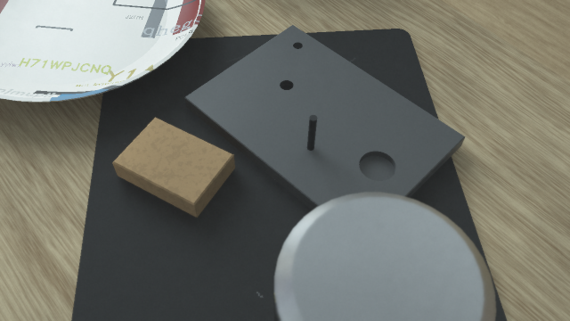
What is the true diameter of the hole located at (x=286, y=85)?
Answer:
around 9 millimeters
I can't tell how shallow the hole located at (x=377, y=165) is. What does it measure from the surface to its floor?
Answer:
around 4 millimeters
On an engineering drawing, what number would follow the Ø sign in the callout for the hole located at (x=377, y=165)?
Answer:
around 20 millimeters
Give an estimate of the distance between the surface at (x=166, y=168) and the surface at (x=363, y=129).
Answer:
around 114 millimeters
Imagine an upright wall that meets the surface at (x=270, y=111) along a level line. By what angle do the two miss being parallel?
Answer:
around 90 deg
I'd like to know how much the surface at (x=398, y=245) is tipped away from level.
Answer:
around 0 deg
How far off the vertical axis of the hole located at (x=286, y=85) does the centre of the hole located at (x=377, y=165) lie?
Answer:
around 79 millimeters
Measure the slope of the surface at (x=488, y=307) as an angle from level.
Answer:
around 45 deg
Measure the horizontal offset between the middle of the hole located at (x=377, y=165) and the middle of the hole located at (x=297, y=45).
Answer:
around 105 millimeters
